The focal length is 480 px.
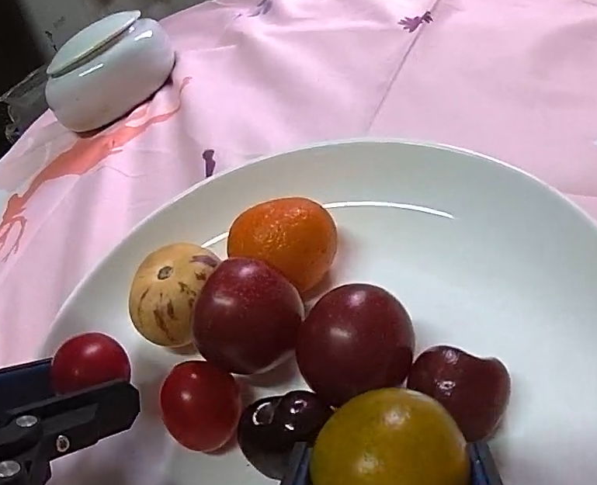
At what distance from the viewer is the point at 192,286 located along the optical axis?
0.19m

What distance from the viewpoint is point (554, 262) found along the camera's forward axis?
0.513 feet

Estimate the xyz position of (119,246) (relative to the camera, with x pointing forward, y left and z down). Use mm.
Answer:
(225, 89, -1)

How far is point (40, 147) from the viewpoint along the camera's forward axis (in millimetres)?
473

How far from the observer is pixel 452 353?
135 millimetres

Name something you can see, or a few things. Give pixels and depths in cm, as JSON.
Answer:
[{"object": "orange mandarin", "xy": [284, 240], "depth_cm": 18.4}, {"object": "white plate", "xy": [556, 264], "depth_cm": 15.6}, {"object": "pale striped fruit", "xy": [168, 292], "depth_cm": 18.5}, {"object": "yellow-green citrus fruit", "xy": [393, 473], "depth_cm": 9.0}, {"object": "small red tomato", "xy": [199, 405], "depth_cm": 15.4}, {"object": "pale lidded jar", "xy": [109, 66], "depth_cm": 40.3}]

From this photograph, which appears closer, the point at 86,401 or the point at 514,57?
the point at 86,401

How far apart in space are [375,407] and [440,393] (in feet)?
0.12

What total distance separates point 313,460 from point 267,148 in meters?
0.22

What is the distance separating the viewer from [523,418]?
136 mm

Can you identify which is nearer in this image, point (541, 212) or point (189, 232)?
point (541, 212)

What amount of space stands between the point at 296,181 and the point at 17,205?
326mm

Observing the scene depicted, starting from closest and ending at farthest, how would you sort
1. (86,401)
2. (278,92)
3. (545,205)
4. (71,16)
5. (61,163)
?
(86,401), (545,205), (278,92), (61,163), (71,16)

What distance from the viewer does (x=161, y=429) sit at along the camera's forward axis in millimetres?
181

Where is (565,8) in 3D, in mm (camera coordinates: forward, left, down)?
(335, -214, -219)

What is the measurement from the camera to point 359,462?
0.09m

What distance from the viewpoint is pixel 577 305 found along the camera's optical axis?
5.68 inches

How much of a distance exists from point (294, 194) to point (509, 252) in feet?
0.34
